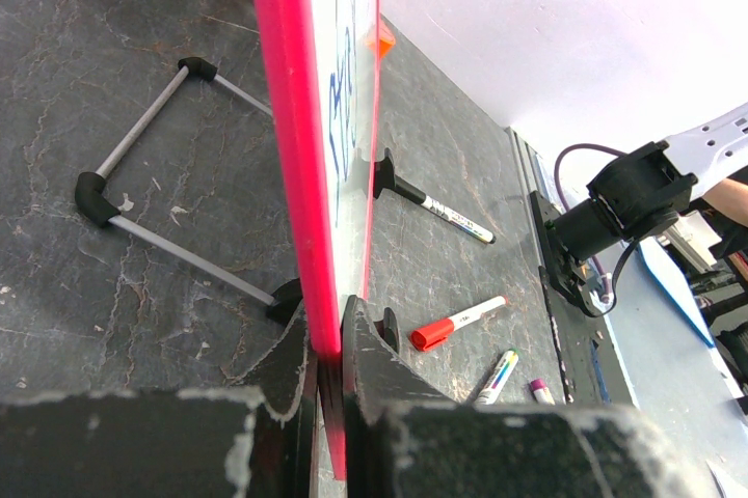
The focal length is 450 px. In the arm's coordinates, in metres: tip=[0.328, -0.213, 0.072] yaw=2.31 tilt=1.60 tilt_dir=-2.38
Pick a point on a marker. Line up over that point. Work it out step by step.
Marker: pixel (433, 332)
Spot straight below the gripper: (241, 384)
Gap right in the picture: about 0.122 m
Gap up in the picture: about 0.066 m
Picture right, in the arm's axes = (cos(yaw), sin(yaw)) = (cos(2.31), sin(2.31)) = (-0.674, 0.739)
Picture up, in the arm's axes = (-sin(yaw), cos(yaw)) = (-0.739, -0.674)
Move = gap right * picture right + gap up * picture up = 0.122 * (-0.674, 0.739) + 0.066 * (-0.739, -0.674) = (-0.131, 0.046) m
New position = tip + move = (0.328, -0.213) + (-0.131, 0.046) = (0.197, -0.167) m
Length of the move = sqrt((-0.131)^2 + 0.046^2) = 0.139 m
Already lined up (within 0.02 m)? 0.139 >= 0.02, so no
